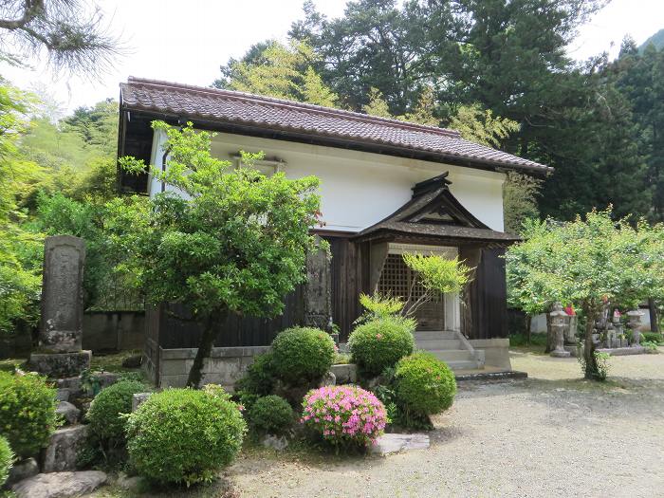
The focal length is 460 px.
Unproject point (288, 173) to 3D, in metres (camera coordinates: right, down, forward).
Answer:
(-1.04, -1.84, 11.04)

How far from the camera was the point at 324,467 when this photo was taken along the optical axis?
582 centimetres

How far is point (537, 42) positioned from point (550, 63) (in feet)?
4.90

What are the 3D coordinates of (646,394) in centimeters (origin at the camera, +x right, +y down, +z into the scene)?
(691, 319, 1003)

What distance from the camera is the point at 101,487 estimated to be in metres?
5.24

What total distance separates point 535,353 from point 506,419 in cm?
1155

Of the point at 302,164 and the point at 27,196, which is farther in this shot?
the point at 27,196

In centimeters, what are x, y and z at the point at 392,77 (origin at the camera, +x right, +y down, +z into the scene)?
(404, -1151, 3058)

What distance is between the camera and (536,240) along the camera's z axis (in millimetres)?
16688

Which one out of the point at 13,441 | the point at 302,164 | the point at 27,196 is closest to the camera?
the point at 13,441

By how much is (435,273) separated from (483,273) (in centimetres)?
262

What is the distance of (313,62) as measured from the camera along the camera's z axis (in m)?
29.9

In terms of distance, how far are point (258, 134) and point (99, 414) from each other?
6741 mm

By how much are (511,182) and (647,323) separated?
12.7 m

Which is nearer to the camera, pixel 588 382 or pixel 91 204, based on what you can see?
pixel 588 382

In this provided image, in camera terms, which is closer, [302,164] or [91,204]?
[302,164]

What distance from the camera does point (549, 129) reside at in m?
27.1

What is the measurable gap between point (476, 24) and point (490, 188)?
64.4 ft

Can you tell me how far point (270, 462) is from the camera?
232 inches

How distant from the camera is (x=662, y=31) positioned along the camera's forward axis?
7119 cm

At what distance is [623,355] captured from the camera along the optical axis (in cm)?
1767

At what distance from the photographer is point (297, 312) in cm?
882

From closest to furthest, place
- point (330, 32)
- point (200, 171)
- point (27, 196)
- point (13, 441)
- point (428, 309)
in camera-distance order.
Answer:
point (13, 441) < point (200, 171) < point (428, 309) < point (27, 196) < point (330, 32)
